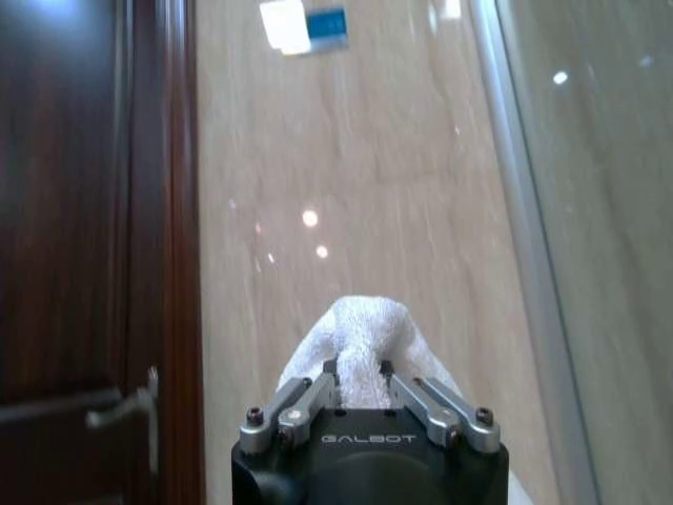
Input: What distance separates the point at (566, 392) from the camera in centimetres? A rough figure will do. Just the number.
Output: 45
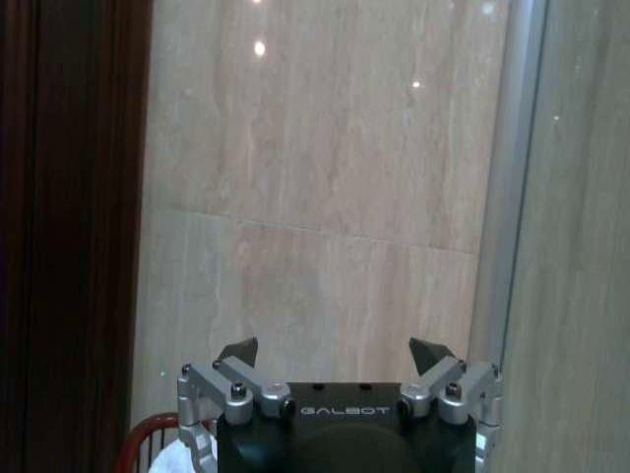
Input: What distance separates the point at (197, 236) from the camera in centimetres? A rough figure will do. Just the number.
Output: 43
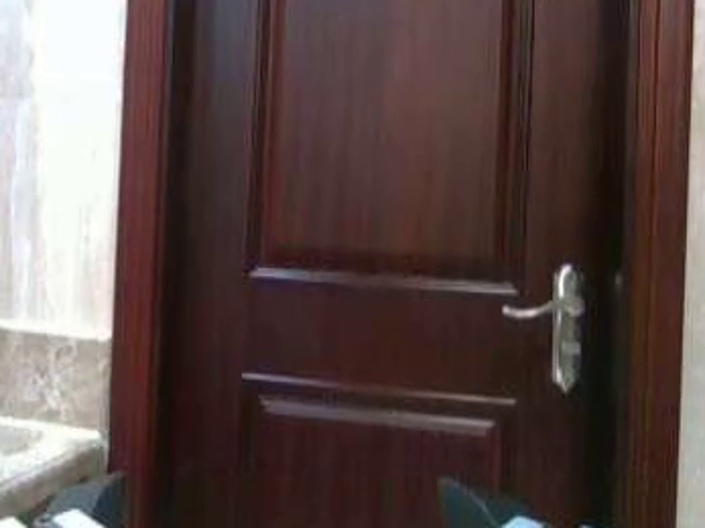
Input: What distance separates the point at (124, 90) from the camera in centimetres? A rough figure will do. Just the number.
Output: 98
